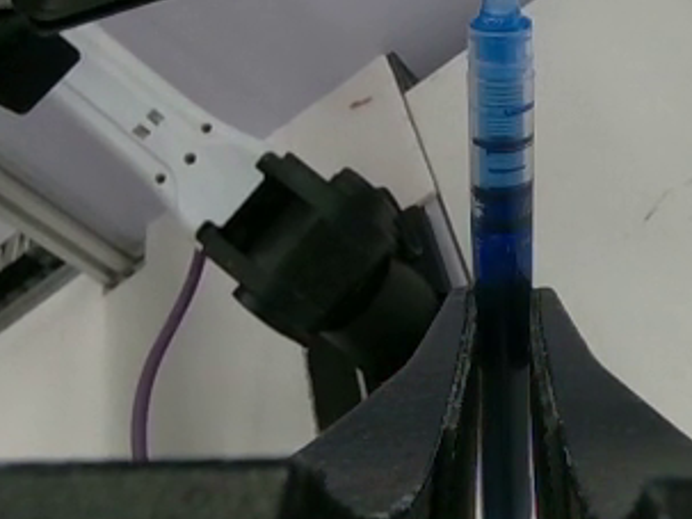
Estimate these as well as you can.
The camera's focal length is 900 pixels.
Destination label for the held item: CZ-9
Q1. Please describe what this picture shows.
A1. A dark gripper holds a slender, partly transparent blue object upright, with a white and black mechanical arm, a purple cable and pale surfaces visible behind it.

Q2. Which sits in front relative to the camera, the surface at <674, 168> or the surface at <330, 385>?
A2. the surface at <674, 168>

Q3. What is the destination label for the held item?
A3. The destination label for the held item is CZ-9.

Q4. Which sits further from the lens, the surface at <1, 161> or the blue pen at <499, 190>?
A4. the surface at <1, 161>

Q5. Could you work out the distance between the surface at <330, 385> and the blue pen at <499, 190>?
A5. 468 millimeters

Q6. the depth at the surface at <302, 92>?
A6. 773 millimeters

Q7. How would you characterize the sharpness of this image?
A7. Somewhat soft and slightly blurry.

